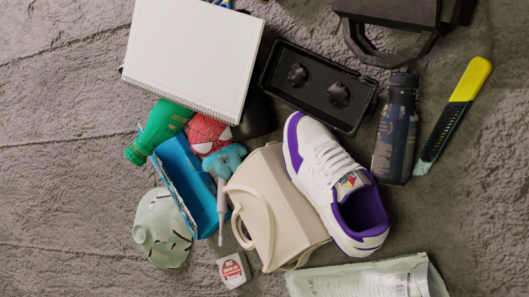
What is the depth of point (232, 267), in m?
1.067
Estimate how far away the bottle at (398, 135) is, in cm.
83.4
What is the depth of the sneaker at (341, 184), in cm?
86.2
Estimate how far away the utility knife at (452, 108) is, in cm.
80.4
